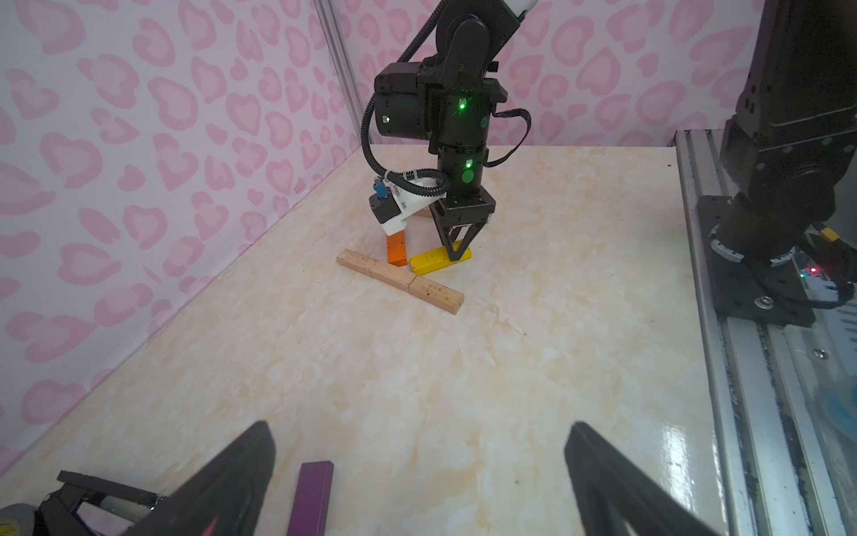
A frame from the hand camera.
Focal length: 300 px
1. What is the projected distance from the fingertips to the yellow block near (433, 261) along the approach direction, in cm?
33.9 centimetres
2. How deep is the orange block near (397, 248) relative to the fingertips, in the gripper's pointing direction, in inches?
15.1 inches
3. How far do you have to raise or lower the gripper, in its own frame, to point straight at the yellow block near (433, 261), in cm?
10.8 centimetres down
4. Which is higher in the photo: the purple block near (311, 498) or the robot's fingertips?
the robot's fingertips
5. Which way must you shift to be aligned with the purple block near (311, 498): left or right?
left
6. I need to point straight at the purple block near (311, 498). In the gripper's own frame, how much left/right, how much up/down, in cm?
9.7 centimetres to the left, then 21.0 centimetres down
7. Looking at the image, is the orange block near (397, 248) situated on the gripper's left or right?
left
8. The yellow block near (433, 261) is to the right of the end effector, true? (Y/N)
Y
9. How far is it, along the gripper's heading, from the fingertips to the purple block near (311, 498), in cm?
9.1 centimetres
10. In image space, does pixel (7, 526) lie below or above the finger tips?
below
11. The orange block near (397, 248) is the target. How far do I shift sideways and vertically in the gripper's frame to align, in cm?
3.6 centimetres to the left, then 10.7 centimetres down
